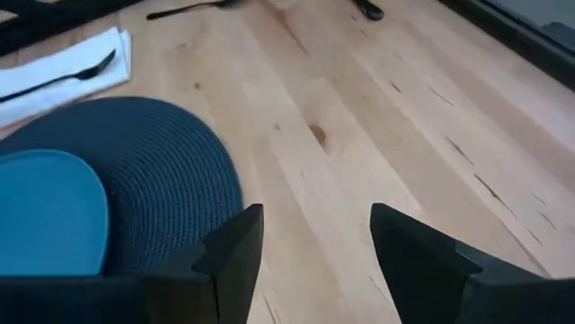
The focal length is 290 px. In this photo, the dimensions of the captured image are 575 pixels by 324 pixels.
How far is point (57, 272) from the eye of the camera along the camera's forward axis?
0.251 meters

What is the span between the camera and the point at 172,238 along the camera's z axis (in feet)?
0.829

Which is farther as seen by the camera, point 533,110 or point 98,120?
point 98,120

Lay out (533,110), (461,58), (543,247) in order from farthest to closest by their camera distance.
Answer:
(461,58)
(533,110)
(543,247)

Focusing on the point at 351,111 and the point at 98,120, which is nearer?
the point at 351,111

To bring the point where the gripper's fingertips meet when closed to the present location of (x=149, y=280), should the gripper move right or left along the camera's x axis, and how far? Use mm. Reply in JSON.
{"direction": "left", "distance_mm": 27}

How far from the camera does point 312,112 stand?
30.4 cm

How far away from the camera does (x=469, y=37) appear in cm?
32.1

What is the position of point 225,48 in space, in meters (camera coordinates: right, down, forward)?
(-0.085, -0.154, 0.388)

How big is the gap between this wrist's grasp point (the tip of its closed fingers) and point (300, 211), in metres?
0.141

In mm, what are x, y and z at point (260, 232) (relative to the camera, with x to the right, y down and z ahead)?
(-9, 22, 94)

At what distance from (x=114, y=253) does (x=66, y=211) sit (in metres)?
0.078

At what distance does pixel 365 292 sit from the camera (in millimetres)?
207

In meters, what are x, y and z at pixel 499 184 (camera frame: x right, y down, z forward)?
(0.168, 0.016, 0.231)

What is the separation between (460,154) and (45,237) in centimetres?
38.9

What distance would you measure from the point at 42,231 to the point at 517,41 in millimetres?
508

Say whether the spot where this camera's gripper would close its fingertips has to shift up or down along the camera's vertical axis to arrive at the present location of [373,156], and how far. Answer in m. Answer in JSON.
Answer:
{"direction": "up", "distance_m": 0.025}

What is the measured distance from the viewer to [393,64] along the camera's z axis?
12.63 inches

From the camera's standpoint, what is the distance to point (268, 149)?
28.9 centimetres

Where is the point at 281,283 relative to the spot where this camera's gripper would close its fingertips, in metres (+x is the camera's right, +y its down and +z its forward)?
(-0.016, 0.072, 0.110)

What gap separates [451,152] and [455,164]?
0.47 inches

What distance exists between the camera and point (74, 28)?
0.492m

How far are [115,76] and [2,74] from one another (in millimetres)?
207

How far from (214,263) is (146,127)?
0.310m

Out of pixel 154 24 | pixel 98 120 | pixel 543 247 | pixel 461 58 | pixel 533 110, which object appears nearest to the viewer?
pixel 543 247

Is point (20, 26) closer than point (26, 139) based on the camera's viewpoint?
No

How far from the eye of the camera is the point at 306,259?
0.226m
